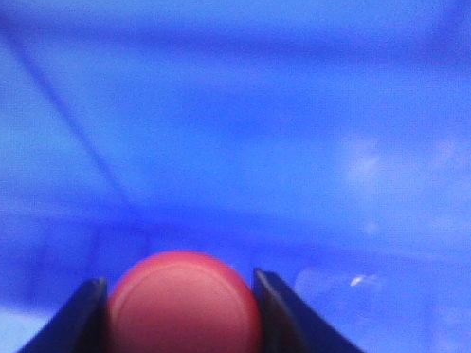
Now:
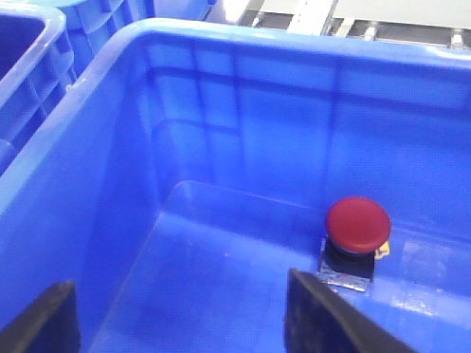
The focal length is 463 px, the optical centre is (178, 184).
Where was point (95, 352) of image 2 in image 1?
out of view
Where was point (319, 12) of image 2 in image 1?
out of view
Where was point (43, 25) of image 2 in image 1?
out of view
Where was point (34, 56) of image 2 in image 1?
out of view
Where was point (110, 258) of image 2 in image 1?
out of view
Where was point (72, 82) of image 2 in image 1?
out of view
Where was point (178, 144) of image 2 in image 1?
out of view
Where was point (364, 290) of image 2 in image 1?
out of view
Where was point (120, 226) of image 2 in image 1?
out of view
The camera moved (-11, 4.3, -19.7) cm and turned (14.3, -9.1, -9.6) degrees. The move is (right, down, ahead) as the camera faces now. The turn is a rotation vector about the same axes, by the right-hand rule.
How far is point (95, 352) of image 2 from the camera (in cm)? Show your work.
In image 1: out of view, so can't triangulate
Depth by eye ≈ 32.5 cm
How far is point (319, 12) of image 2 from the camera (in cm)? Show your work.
In image 1: out of view, so can't triangulate
Depth by eye ≈ 55.2 cm
